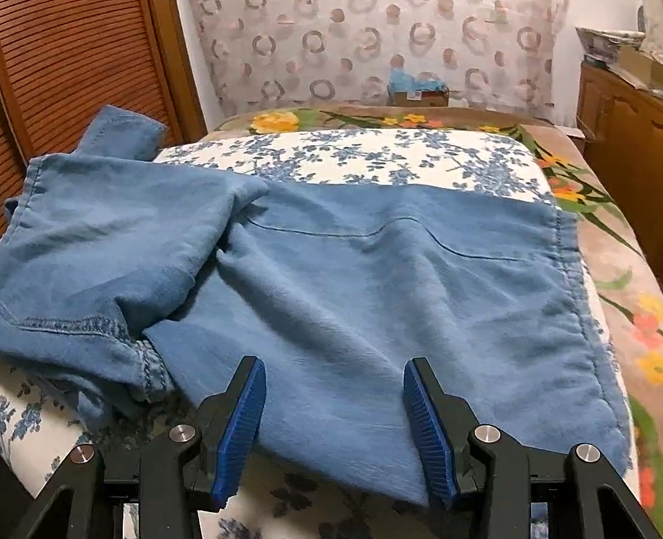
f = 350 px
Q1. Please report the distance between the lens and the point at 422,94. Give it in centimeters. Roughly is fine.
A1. 207 cm.

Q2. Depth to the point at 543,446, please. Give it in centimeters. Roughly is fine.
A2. 14 cm.

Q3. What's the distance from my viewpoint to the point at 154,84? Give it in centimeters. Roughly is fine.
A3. 143 cm.

